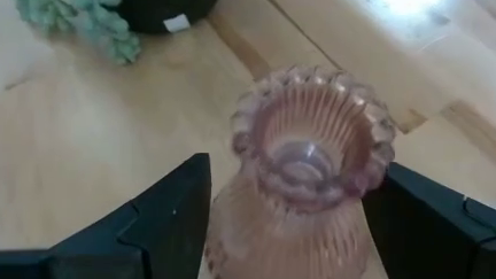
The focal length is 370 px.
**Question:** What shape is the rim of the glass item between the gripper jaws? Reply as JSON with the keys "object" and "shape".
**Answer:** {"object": "glass item rim", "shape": "round with a scalloped edge"}

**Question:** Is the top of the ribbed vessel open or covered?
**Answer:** Open

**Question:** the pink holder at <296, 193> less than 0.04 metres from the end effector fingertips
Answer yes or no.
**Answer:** yes

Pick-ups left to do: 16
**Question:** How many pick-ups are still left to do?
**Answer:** There are 16 pick-ups left to do.

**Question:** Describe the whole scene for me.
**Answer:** A pinkish, ribbed glass vessel stands on a light wooden surface between two black gripper jaws. Behind it, at the top left, are a pale green succulent-like plant and part of a dark round object with a small white label. Light reflects off the surface at the top right.

